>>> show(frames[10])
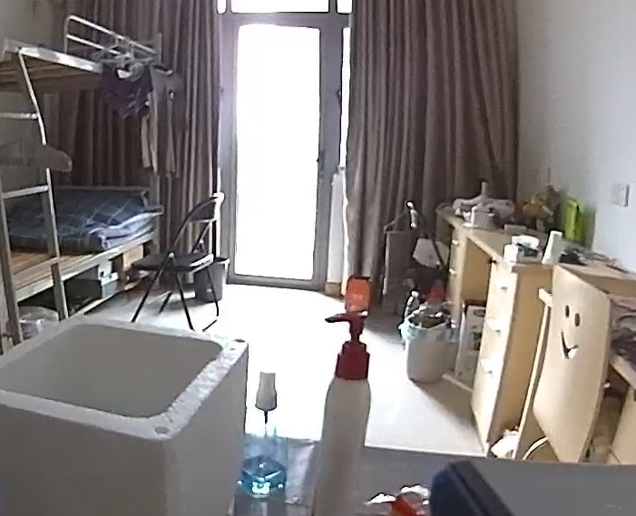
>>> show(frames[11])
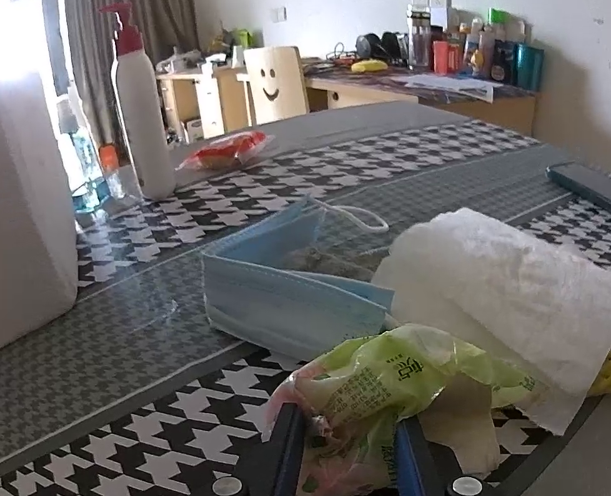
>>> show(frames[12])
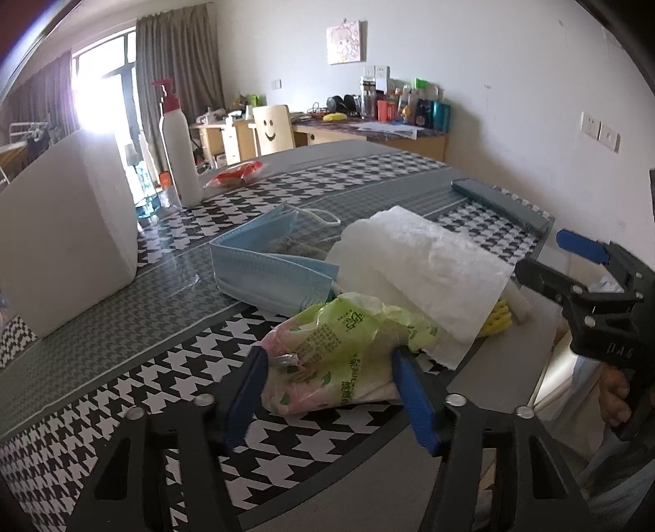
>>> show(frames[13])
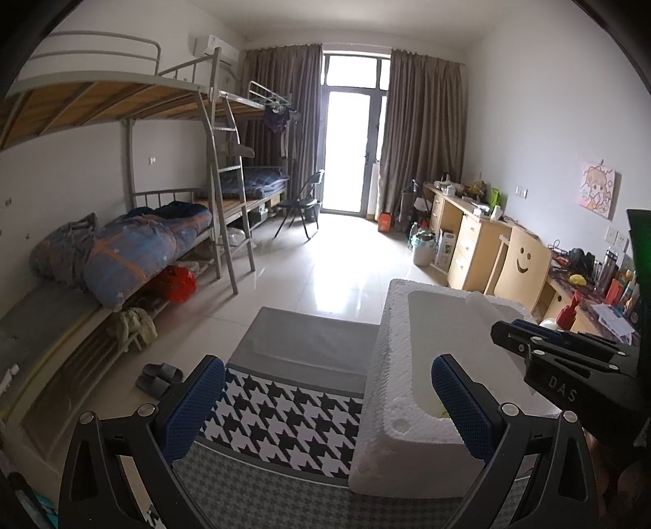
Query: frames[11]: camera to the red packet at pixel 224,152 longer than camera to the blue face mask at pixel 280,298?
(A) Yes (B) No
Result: (A)
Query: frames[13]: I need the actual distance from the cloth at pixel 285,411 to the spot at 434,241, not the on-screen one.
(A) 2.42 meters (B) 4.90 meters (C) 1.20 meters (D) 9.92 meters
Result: (A)
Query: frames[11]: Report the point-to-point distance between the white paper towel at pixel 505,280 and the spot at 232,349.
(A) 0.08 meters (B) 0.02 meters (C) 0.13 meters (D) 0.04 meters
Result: (C)
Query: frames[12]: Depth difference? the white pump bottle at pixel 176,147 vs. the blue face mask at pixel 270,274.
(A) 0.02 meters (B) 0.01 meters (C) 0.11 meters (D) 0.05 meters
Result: (C)
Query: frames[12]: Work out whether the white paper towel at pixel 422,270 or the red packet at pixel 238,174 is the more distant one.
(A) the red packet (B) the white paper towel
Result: (A)
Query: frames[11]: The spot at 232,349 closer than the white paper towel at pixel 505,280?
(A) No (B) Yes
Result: (A)
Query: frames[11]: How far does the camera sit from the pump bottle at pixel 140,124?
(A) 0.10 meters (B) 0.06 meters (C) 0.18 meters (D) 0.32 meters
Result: (D)
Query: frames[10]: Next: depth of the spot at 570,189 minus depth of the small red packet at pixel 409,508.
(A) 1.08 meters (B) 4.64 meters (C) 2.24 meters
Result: (C)
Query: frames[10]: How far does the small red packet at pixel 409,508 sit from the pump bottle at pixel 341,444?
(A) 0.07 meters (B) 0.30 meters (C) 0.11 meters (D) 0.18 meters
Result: (C)
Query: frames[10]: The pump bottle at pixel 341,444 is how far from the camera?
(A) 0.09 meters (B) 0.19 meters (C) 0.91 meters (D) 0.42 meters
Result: (D)
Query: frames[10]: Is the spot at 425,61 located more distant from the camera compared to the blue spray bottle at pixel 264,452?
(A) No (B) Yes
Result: (B)
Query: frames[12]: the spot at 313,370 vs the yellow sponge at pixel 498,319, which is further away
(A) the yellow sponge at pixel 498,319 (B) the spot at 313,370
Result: (A)
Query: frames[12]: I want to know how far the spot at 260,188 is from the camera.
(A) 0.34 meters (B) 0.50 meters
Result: (A)
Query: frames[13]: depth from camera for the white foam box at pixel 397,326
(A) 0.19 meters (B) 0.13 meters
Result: (A)
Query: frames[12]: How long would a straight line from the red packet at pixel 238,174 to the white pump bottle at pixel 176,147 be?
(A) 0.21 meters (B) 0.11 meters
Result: (B)
